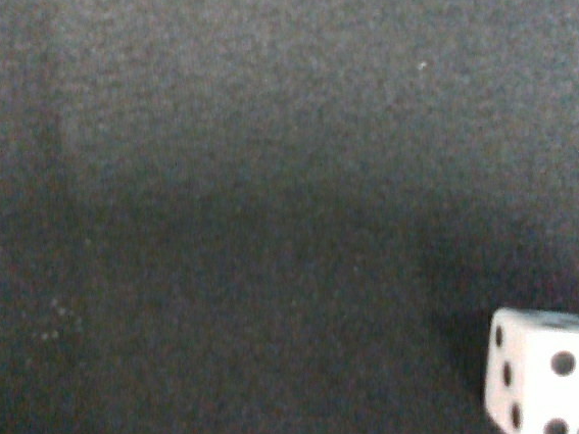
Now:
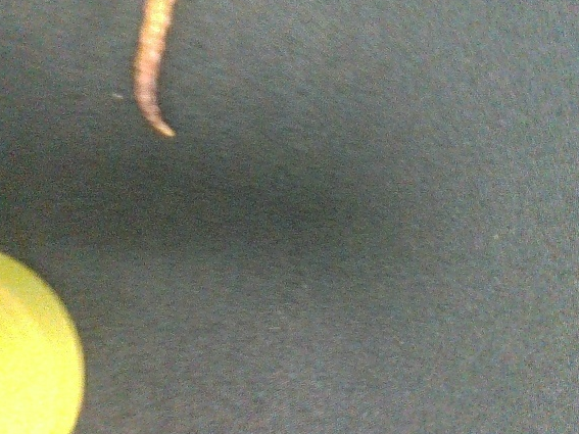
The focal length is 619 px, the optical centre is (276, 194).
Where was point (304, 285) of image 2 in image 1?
[84, 240]
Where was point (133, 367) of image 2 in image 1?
out of view
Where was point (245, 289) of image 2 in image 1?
out of view
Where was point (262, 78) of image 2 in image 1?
out of view
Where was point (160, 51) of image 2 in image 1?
out of view
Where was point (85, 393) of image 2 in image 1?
out of view
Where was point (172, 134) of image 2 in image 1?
out of view
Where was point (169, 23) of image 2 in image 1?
out of view
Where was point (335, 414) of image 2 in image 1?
out of view
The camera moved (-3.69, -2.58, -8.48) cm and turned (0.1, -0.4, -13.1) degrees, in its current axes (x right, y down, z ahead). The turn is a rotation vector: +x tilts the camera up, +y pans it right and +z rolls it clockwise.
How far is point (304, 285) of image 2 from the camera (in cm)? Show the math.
In image 1: (84, 240)
Lens distortion: small
Corrected for the turn = (84, 240) rotated by (-0.1, 0.4, 13.1) degrees = (83, 197)
Shift in x = 83 − 304 = -221 px
Pixels from centre = 83 − 276 = -193 px
Depth = (focal length × move right − pixels from centre × move ahead) / shift = (619 × (-3.69) − (-193) × (-8.48)) / (-221) = (-2284.11 − 1636.64) / (-221) = -3920.75 / (-221) = 17.7 cm
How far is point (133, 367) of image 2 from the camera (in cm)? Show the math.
In image 1: out of view, so can't triangulate
Estimated depth ≈ 17.9 cm
